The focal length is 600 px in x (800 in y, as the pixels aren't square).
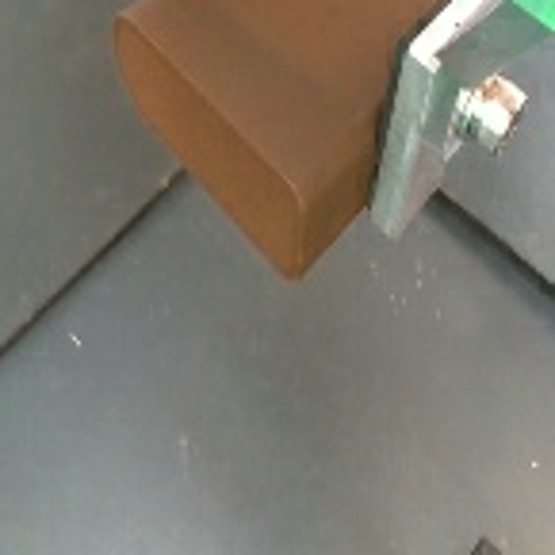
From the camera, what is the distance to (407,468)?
0.289 metres

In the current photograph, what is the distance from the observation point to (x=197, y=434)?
0.951 feet

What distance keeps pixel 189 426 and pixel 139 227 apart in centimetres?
9.2

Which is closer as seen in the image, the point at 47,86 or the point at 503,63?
the point at 503,63

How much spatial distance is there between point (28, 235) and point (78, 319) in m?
0.041

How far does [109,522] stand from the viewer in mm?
272

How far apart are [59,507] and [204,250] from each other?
120 millimetres

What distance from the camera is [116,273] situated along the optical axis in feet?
1.054

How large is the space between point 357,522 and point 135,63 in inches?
7.69

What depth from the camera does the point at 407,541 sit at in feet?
0.906

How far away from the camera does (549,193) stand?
1.037ft

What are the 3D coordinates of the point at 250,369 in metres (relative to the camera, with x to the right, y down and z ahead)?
(-0.014, 0.034, 0.304)

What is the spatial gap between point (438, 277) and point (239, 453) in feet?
0.424

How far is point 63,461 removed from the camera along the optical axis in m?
0.281

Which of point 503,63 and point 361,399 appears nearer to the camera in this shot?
point 503,63

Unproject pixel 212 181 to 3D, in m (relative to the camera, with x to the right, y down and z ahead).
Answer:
(-0.015, -0.017, 0.139)

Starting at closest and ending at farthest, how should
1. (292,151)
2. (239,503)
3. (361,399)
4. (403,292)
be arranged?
(292,151)
(239,503)
(361,399)
(403,292)

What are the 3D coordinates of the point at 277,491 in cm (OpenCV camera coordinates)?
(0.0, 7.3, 28.2)

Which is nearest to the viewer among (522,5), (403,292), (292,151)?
(522,5)

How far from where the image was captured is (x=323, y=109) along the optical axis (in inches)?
4.90

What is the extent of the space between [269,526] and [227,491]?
0.022 m

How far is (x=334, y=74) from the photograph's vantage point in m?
0.130

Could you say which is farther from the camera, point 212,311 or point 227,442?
point 212,311
